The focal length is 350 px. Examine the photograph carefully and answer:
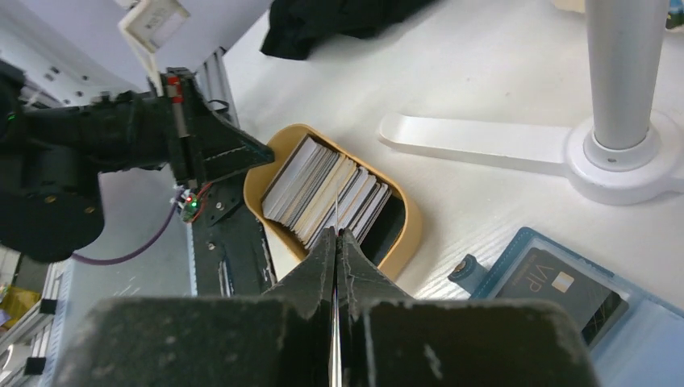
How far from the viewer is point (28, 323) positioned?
2.147 ft

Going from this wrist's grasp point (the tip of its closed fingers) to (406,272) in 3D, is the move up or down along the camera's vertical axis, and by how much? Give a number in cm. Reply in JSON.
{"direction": "down", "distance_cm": 4.7}

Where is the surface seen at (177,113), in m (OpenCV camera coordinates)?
(-0.132, -0.066, 0.281)

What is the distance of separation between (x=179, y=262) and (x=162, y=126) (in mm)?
255

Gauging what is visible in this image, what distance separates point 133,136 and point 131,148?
0.011 meters

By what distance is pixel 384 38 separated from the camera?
0.417m

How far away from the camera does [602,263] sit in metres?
0.215

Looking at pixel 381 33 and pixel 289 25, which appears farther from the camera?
pixel 289 25

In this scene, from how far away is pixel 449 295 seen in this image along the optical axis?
0.851ft

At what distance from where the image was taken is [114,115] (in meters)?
0.270

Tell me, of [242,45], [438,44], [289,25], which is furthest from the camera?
[242,45]

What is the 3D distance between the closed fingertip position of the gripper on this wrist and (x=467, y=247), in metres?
0.154

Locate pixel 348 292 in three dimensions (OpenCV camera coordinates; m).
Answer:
(0.002, 0.022, 0.080)

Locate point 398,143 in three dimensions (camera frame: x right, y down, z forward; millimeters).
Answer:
(53, -47, 320)

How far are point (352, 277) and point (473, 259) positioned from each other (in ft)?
0.619

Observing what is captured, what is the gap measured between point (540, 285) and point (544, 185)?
2.88 inches

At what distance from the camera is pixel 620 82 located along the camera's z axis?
150 millimetres

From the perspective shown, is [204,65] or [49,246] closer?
[49,246]

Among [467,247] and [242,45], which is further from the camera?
[242,45]

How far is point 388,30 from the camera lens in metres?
0.417

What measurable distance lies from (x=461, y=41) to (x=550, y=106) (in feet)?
0.397

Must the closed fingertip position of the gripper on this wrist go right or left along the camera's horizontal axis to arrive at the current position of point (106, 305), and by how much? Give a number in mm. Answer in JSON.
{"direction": "left", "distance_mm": 21}

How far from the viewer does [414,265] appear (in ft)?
0.932

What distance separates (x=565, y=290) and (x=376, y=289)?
18.9 centimetres

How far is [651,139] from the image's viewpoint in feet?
0.629

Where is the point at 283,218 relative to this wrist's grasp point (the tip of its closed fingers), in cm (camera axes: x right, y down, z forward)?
(-5.3, 0.7, 18.8)

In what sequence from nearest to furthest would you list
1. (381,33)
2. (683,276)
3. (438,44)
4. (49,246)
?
(683,276), (49,246), (438,44), (381,33)
